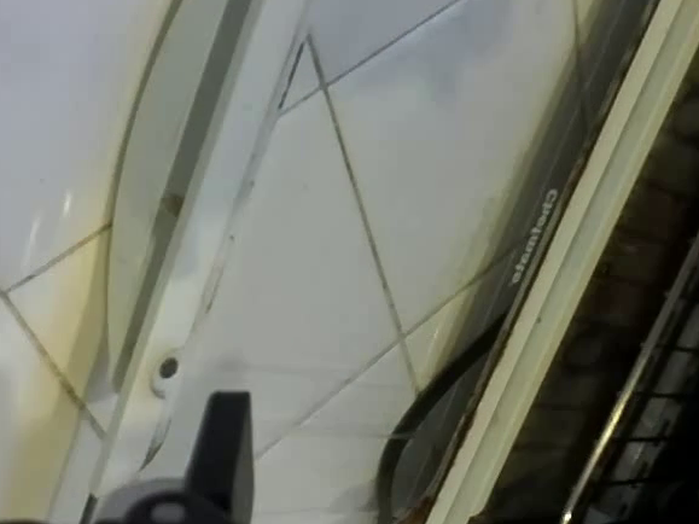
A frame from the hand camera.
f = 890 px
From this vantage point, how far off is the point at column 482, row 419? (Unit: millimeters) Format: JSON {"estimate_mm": 347}
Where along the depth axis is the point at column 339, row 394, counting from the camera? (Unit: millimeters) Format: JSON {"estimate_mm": 324}
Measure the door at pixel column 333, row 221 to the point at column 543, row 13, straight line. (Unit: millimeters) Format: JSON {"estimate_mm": 107}
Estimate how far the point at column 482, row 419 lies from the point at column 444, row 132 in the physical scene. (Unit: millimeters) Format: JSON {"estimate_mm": 116}
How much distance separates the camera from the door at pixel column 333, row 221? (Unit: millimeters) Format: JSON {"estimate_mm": 289}
